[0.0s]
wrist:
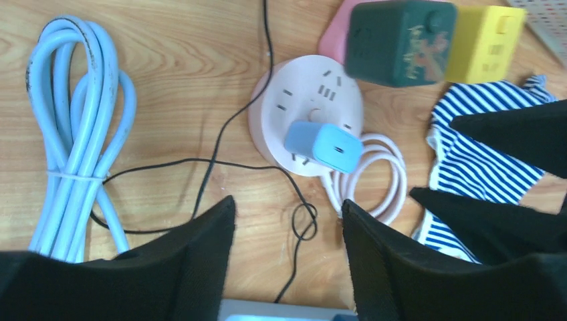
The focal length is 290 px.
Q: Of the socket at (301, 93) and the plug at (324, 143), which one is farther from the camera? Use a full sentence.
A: Between the plug at (324, 143) and the socket at (301, 93), the more distant from the lens is the socket.
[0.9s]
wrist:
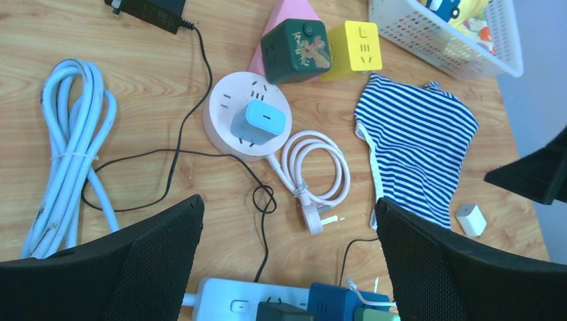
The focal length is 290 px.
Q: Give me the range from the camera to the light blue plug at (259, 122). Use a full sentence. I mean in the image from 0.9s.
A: The distance between the lens and the light blue plug at (259, 122) is 277 millimetres.
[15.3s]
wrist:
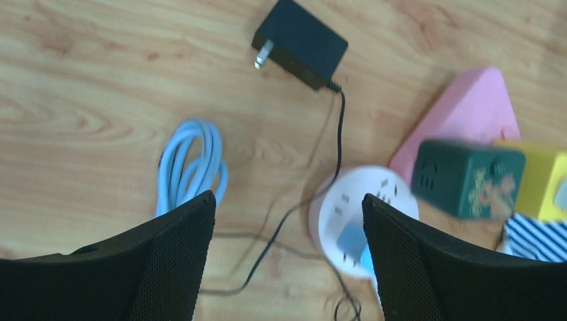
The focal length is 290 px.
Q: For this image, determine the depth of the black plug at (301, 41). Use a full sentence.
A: From the viewpoint of this photo, the black plug at (301, 41) is 239 millimetres away.
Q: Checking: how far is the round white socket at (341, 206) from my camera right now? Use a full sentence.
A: Relative to the camera, the round white socket at (341, 206) sits at a depth of 251 millimetres.
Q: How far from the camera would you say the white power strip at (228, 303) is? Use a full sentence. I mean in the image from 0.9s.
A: The white power strip at (228, 303) has a depth from the camera of 267 millimetres.
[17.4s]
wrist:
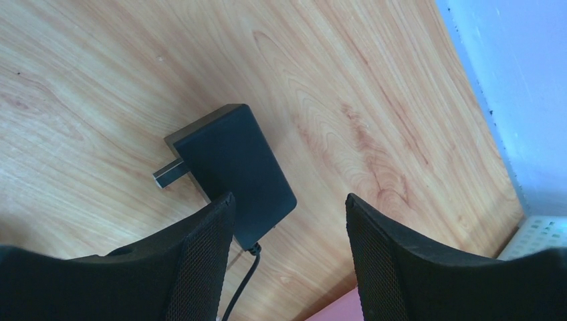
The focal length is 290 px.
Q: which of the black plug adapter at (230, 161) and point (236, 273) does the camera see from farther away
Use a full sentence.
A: Depth comparison of the black plug adapter at (230, 161) and point (236, 273): the farther is point (236, 273).
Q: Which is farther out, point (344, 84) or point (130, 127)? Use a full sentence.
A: Between point (344, 84) and point (130, 127), the one lying at greater depth is point (344, 84).
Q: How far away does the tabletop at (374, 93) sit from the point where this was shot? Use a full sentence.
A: The estimated depth of the tabletop at (374, 93) from the camera is 233 millimetres.
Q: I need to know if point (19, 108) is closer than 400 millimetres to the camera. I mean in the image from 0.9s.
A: Yes.
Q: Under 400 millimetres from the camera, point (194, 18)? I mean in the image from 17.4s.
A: Yes.
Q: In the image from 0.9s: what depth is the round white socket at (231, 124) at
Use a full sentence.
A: The distance from the camera to the round white socket at (231, 124) is 305 millimetres.
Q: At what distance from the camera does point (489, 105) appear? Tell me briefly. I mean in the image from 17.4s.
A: The camera is separated from point (489, 105) by 340 millimetres.
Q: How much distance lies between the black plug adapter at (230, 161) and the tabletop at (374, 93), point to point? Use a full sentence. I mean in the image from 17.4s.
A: The segment joining the black plug adapter at (230, 161) and the tabletop at (374, 93) has a length of 141 millimetres.
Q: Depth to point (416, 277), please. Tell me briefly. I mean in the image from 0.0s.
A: From the lens, point (416, 277) is about 61 millimetres away.
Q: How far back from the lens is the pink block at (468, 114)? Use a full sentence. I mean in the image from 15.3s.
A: The camera depth at the pink block at (468, 114) is 265 millimetres.
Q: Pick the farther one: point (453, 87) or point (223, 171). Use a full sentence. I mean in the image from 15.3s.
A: Of point (453, 87) and point (223, 171), the camera is farther from point (453, 87).
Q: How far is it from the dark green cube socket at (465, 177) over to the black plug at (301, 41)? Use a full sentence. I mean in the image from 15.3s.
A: The Euclidean distance from the dark green cube socket at (465, 177) to the black plug at (301, 41) measures 165 millimetres.
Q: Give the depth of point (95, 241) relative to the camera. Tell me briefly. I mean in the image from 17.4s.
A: Point (95, 241) has a depth from the camera of 153 millimetres.
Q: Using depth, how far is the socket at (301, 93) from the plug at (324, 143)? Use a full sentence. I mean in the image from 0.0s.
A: Going straight from the socket at (301, 93) to the plug at (324, 143) covers 56 millimetres.
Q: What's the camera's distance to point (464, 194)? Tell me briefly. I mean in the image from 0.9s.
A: The distance between the lens and point (464, 194) is 546 millimetres.
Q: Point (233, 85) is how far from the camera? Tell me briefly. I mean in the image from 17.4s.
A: In camera coordinates, point (233, 85) has a depth of 175 millimetres.
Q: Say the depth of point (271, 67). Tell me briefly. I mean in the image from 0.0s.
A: Looking through the camera, point (271, 67) is about 238 millimetres away.
